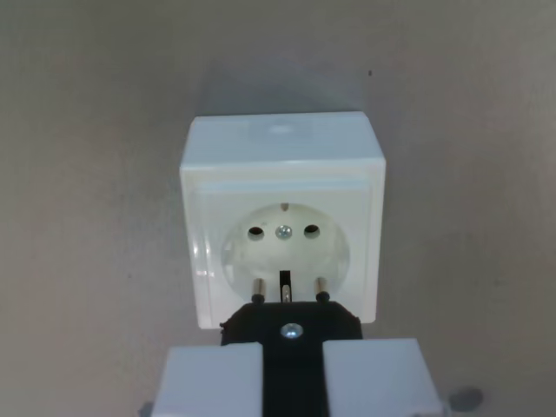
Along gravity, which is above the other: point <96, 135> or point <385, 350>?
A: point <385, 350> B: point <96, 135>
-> A: point <385, 350>
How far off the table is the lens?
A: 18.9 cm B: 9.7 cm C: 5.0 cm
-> A: 18.9 cm
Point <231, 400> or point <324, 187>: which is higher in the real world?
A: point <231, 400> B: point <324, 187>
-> A: point <231, 400>
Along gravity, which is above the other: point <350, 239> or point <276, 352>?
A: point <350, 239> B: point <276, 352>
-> B: point <276, 352>
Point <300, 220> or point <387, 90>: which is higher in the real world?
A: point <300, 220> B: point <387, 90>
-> A: point <300, 220>
